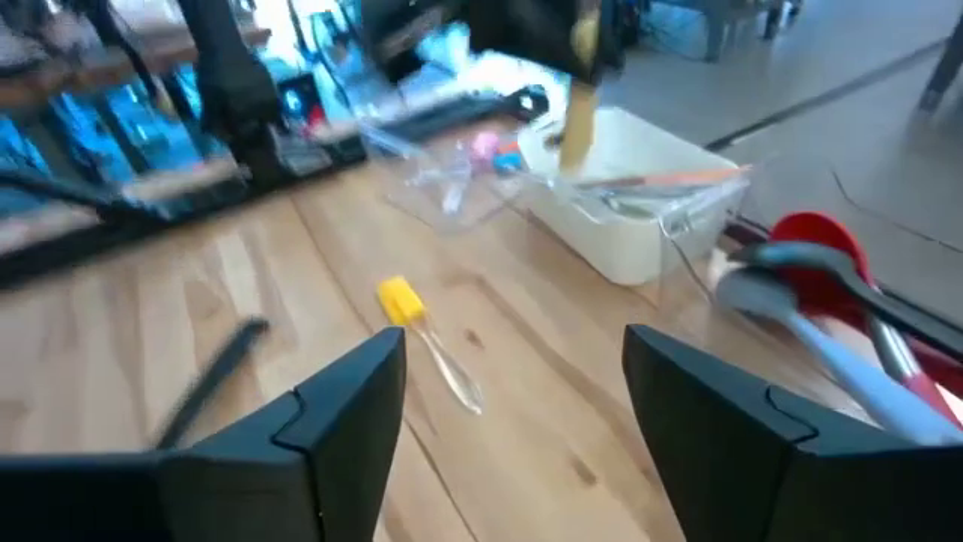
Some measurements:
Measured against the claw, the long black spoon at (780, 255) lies right.
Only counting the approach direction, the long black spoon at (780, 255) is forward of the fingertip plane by 10 inches.
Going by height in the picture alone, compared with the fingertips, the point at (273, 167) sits higher.
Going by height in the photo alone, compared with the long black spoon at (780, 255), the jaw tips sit lower.
